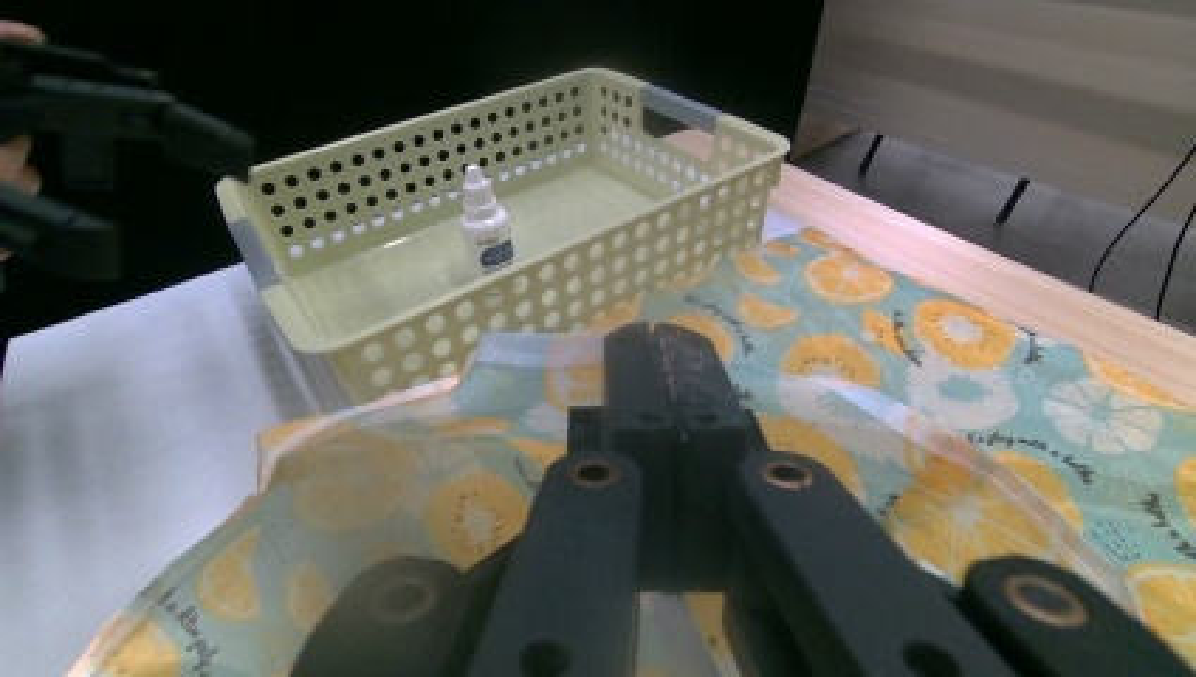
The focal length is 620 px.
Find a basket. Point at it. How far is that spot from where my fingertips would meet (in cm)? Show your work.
Where the fingertips would meet: at (645, 373), depth ≈ 11.2 cm
Basket: at (571, 139), depth ≈ 51.2 cm
Forward = object depth - fingertip depth = 51.2 - 11.2 = 40.0 cm
Right of the fingertips ≈ -3.0 cm
Down from the fingertips ≈ -17.2 cm
Straight-line distance = √(forward² + right² + down²) = √(40.0² + (-3.0)² + (-17.2)²) = 43.6 cm
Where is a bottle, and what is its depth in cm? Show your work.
Pixel: (483, 218)
Edges: (459, 223), (506, 213)
Apparent size = √((506 - 459)² + (223 - 213)²) = 48 px
Real size ≈ 2.9 cm
Distance from the camera = focal length × real size / apparent size = 620 × 2.9 / 48 = 37.5 cm
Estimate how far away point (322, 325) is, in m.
0.39
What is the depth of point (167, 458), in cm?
32.3
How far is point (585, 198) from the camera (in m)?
0.49
